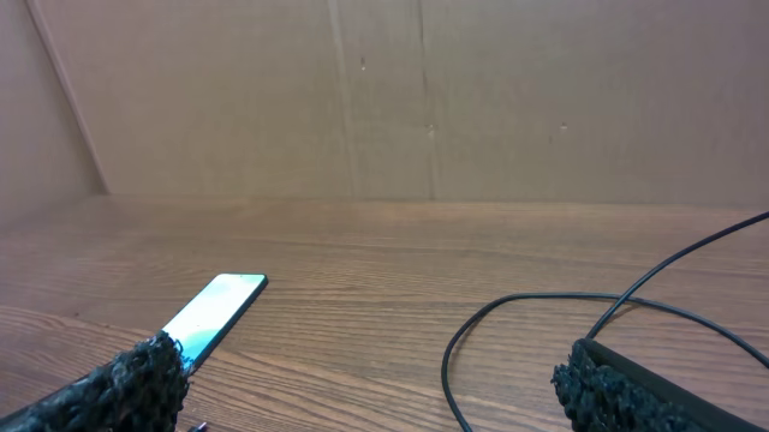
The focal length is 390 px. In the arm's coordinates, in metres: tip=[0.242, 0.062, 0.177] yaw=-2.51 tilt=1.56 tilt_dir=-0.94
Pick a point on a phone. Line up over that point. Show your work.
Phone: at (198, 328)
Going straight down, the gripper lands: below the image
Gap right in the image ≈ -0.219 m
Gap up in the image ≈ 0.247 m
Image right, in the arm's axes = (cos(yaw), sin(yaw)) = (cos(-2.51), sin(-2.51)) = (-0.807, -0.590)
Image up, in the arm's axes = (-sin(yaw), cos(yaw)) = (0.590, -0.807)
Move = gap right · image right + gap up · image up = -0.219 · (-0.807, -0.590) + 0.247 · (0.590, -0.807) = (0.322, -0.070) m
New position = tip + move = (0.242, 0.062) + (0.322, -0.070) = (0.564, -0.008) m
Length of the move = √(0.322² + (-0.070)²) = 0.330 m
Lined up before the move (within 0.02 m)? 0.330 ≥ 0.02, so no
